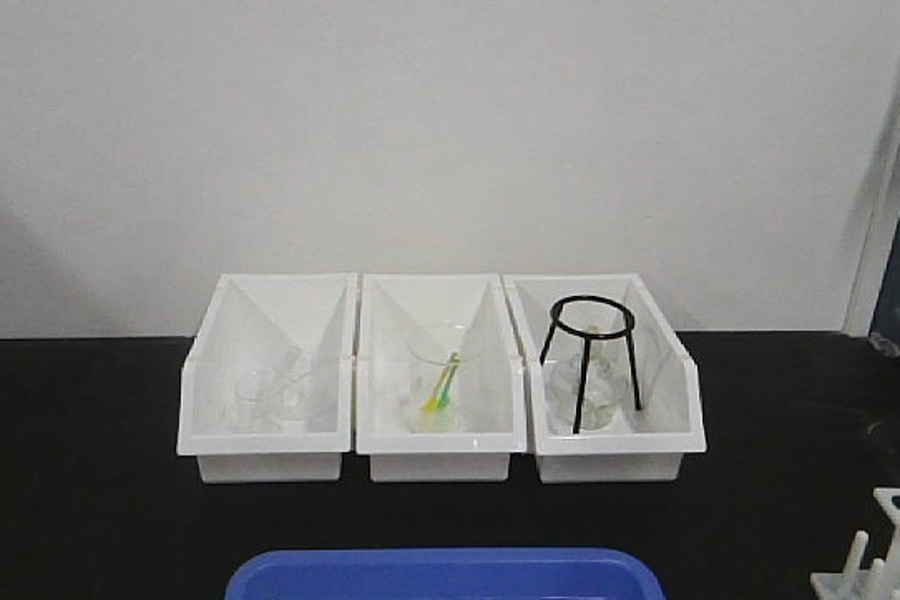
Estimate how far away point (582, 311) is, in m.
0.922
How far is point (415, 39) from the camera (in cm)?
87.3
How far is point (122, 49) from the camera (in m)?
0.877
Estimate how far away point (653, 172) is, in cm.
93.9
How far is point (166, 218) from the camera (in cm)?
94.9
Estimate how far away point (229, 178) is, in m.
0.925
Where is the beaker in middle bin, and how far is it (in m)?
(435, 366), 0.937 m
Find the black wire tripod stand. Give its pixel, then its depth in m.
(575, 298), 0.915 m
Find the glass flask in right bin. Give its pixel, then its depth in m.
(605, 403), 0.850 m
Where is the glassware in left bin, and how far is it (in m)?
(264, 399), 0.876 m
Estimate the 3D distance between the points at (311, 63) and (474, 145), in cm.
20.1
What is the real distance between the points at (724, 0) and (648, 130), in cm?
15.4
